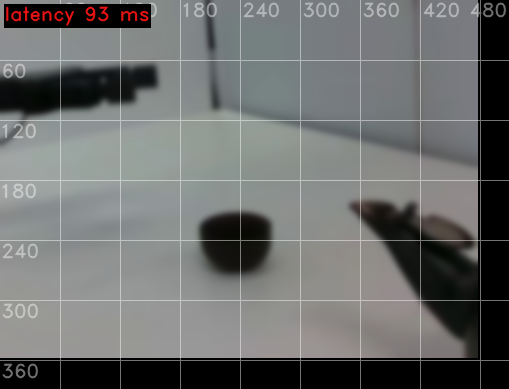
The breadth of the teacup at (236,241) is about 1.9 inches.
